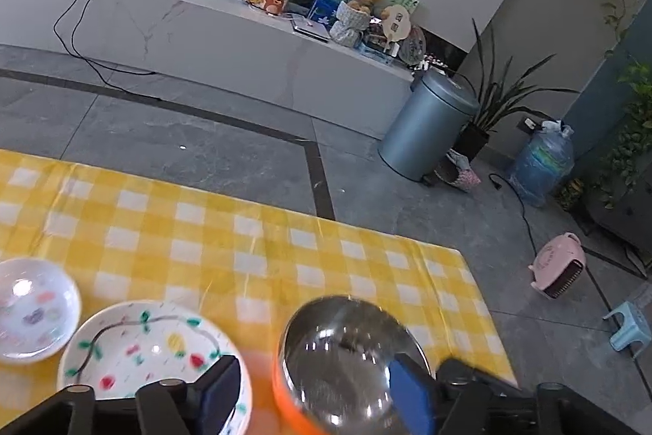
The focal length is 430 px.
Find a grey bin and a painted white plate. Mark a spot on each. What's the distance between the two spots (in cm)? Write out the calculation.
Grey bin: pixel (440, 106), depth ≈ 141.2 cm
Painted white plate: pixel (152, 340), depth ≈ 31.3 cm
Gap in the image plane ≈ 85.5 cm
Depth gap = 141.2 - 31.3 = 109.9 cm
Distance = √(gap in the image plane² + depth gap²) = √(85.5² + 109.9²) = 139.2 cm
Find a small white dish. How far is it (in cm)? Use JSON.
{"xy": [23, 310], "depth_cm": 27.6}
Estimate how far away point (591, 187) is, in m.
2.25
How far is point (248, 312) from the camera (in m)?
0.38
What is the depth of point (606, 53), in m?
1.67
